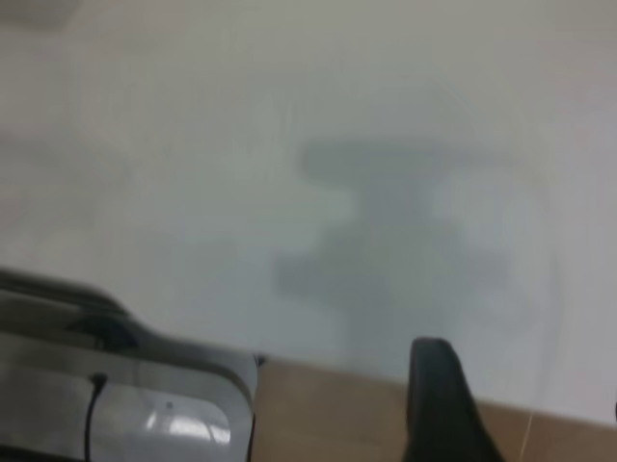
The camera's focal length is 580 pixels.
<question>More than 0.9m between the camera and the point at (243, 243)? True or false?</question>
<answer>False</answer>
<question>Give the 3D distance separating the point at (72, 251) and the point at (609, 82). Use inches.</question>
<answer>Approximately 15.1in</answer>
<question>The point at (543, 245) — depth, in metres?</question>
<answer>Approximately 0.416m</answer>
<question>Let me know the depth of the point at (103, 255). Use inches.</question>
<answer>Approximately 15.9in</answer>
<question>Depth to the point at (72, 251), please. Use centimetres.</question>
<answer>Approximately 40.1cm</answer>
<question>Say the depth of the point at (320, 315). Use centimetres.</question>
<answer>Approximately 41.5cm</answer>
